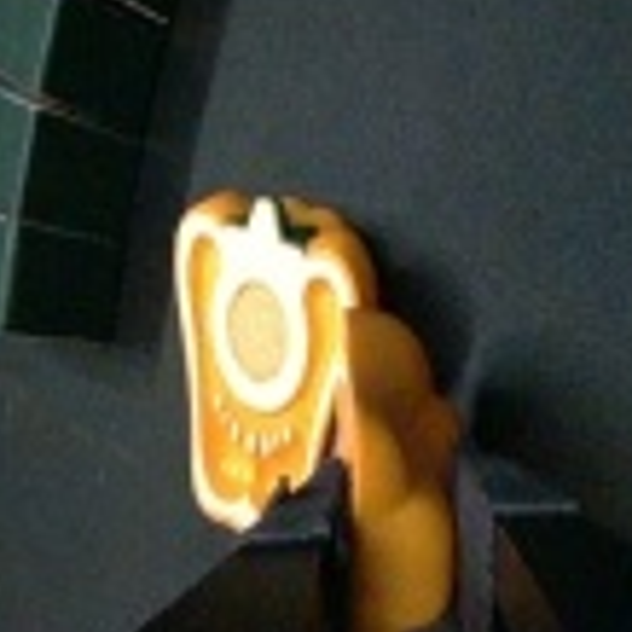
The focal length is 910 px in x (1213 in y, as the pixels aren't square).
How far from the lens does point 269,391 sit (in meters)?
0.19

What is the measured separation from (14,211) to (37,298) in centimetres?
1.7

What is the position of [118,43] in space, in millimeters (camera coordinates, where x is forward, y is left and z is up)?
(230, 49, 50)

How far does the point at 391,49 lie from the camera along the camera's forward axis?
0.20 metres

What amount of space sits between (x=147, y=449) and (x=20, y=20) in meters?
0.09

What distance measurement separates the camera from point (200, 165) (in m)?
0.23

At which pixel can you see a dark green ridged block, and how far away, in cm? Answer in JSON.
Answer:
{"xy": [60, 78], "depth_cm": 22.0}

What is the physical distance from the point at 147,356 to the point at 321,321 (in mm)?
74

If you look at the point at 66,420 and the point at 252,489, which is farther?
the point at 66,420

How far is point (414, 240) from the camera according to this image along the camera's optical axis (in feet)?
0.65

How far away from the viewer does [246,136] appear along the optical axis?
227 mm

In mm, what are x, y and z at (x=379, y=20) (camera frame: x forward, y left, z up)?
(206, -14, 49)

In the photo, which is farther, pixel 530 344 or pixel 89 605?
pixel 89 605

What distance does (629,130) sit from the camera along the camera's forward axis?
172 mm

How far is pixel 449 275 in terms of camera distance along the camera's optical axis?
191 mm

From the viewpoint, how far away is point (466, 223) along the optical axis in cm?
19.0

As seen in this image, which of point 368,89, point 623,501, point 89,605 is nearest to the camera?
point 623,501
